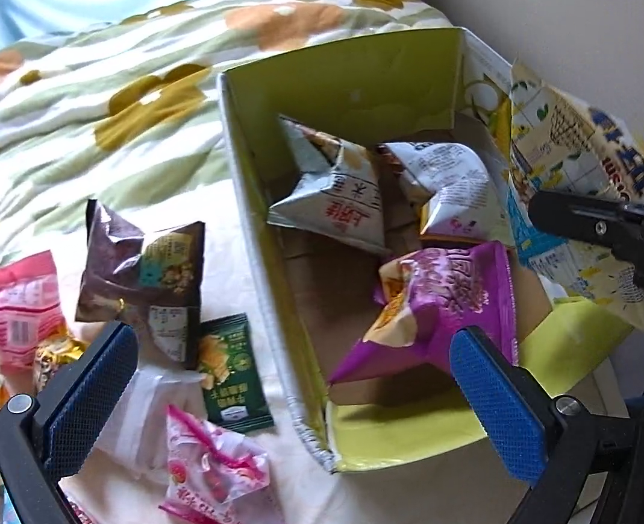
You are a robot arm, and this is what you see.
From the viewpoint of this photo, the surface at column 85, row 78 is 0.712 metres away.
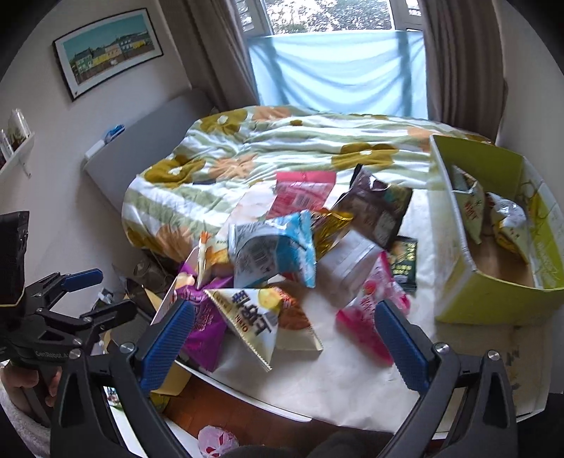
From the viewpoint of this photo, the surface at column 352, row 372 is 0.218 metres away.
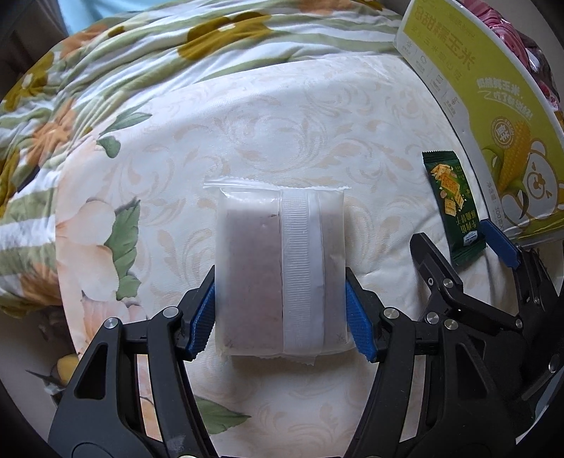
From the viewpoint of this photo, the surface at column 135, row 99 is 0.355 metres away.
